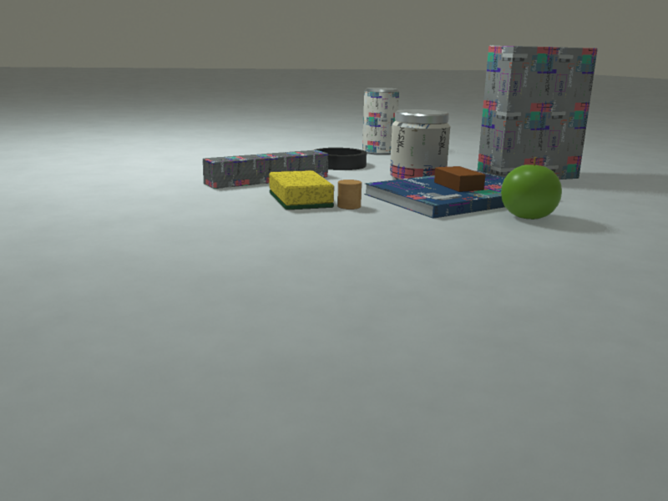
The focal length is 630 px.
Which object has the greater depth, the cylinder located at <349, 194> or pixel <184, 417>? cylinder located at <349, 194>
How far into the scene is pixel <379, 92>, counting from the camera? Report lengths in millimeters. Just the number. 1175
If I'm looking through this camera, how far away is the jar located at <418, 143>? Report lengths in millimeters. Just the number. 941
Compute the depth of the can located at <379, 119> in camera coordinates. Report lengths in millimeters. Just the number. 1190
Is pixel <528, 113> less than 400 mm out from the lens? no
please estimate depth for pixel <621, 119>
Report lengths in millimeters. Just the number. 1968
Pixel <397, 236> further away than pixel <455, 121>? no
Looking at this photo, what's the depth of pixel <580, 208>? Report lengths in millimeters. Just the number. 837
